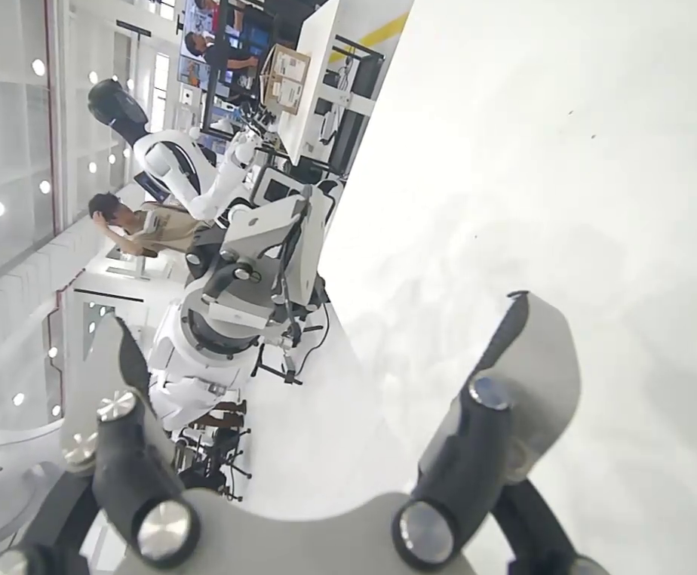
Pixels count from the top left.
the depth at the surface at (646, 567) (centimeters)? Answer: 15.4 centimeters
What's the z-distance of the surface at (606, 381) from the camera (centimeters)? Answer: 18.3 centimeters
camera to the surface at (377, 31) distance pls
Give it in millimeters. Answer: 2279 millimeters
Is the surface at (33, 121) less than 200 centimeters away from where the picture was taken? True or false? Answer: false
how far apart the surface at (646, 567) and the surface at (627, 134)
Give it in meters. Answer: 0.204 meters
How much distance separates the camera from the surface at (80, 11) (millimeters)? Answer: 4197 millimeters
